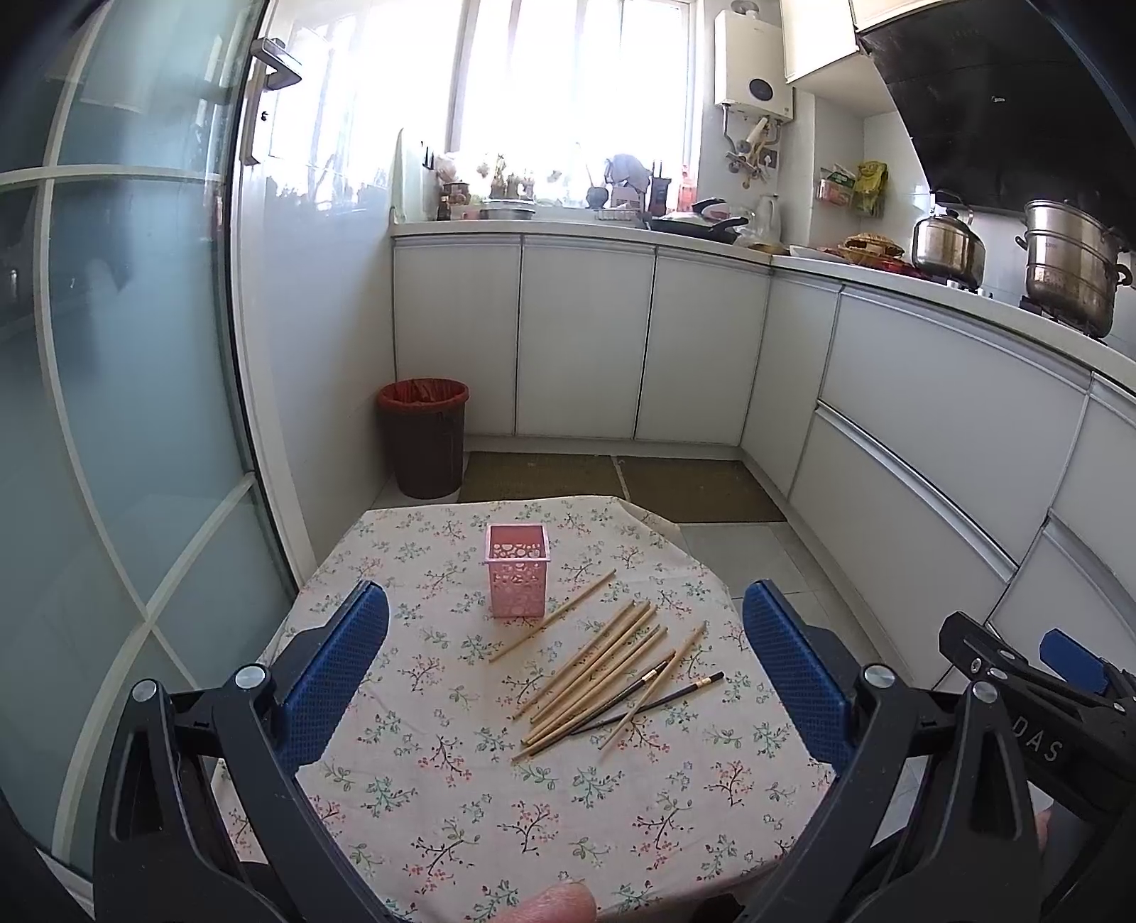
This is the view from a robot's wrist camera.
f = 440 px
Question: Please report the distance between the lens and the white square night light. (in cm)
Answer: Not in the image

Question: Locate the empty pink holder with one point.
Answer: (x=517, y=579)

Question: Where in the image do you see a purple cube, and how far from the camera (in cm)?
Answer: Purple cube not visible

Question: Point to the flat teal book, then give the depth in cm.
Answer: Not in the image

